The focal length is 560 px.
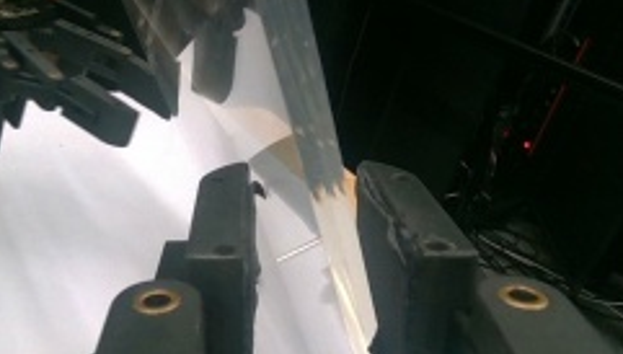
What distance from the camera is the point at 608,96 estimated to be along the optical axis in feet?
3.402

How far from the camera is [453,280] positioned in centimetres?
7.8

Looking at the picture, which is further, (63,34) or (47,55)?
(63,34)

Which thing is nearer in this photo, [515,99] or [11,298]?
[11,298]

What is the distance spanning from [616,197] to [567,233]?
8.54 inches

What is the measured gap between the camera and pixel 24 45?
28.0 cm

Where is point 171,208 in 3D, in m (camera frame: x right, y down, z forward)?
(-0.118, 0.026, 0.463)

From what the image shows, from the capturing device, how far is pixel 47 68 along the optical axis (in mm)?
275

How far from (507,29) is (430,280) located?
1.529 meters

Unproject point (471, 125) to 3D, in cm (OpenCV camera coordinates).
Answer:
(44.2, -14.5, 162.3)

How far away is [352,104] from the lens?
163.8cm

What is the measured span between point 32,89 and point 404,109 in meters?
1.422

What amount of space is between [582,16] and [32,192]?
1890 millimetres

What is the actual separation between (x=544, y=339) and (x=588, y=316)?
1895mm

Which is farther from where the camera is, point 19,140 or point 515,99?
point 515,99

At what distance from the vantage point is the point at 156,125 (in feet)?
1.919

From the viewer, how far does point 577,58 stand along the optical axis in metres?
1.916

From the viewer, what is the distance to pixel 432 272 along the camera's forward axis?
0.078 metres

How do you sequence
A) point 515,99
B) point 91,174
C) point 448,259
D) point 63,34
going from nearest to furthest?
point 448,259, point 63,34, point 91,174, point 515,99

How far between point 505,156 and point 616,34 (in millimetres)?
492

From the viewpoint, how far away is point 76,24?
329mm

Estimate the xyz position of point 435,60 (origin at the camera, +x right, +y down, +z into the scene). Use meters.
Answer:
(0.331, -0.316, 1.561)

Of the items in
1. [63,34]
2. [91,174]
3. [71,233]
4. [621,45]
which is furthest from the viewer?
[621,45]
